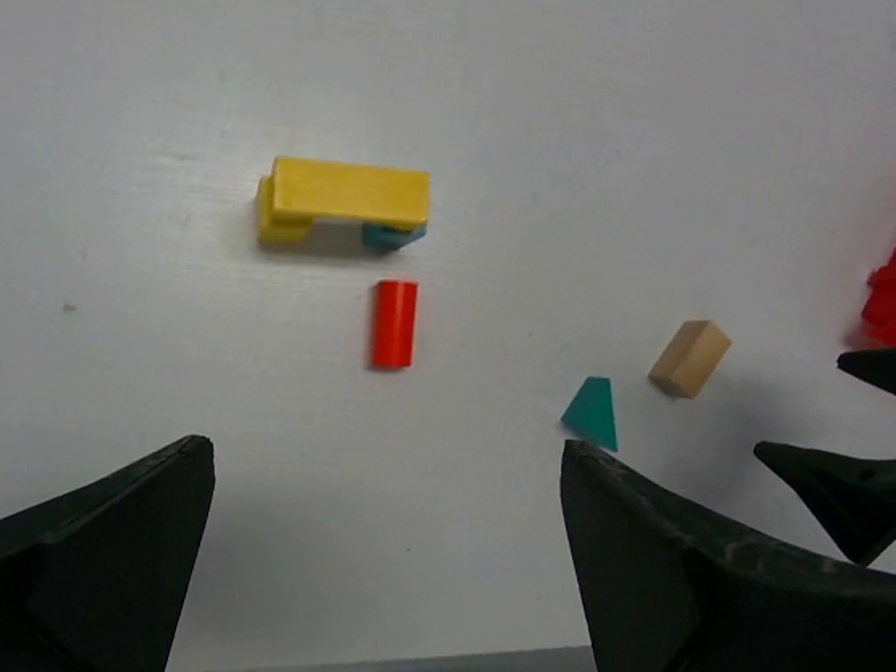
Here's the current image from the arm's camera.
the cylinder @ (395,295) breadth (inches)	0.9
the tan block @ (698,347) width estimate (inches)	1.4
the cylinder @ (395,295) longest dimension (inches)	2.0
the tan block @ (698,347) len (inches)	2.2
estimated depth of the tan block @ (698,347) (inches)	16.7
